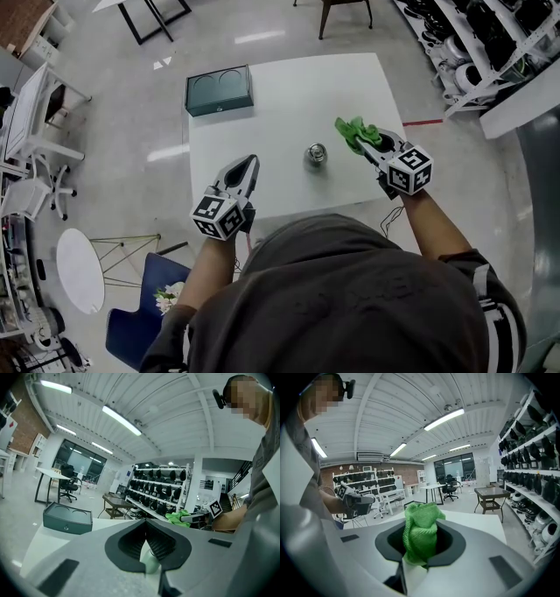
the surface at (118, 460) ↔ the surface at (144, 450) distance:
271 cm.
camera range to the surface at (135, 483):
262 cm.
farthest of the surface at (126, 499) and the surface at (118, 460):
The surface at (118, 460).
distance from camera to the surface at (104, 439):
305 cm.
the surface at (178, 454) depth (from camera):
215 cm.
